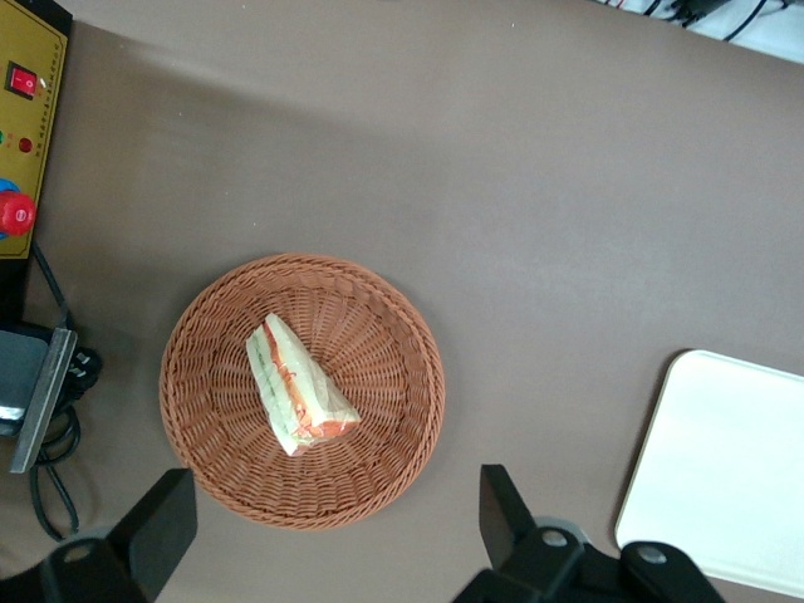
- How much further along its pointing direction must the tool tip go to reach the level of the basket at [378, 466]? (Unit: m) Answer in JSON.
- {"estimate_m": 0.355}
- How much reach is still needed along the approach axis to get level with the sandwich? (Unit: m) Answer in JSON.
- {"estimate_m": 0.282}
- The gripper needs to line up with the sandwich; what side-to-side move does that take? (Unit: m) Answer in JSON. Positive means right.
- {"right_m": -0.086}
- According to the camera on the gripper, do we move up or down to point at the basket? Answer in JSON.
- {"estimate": "down"}
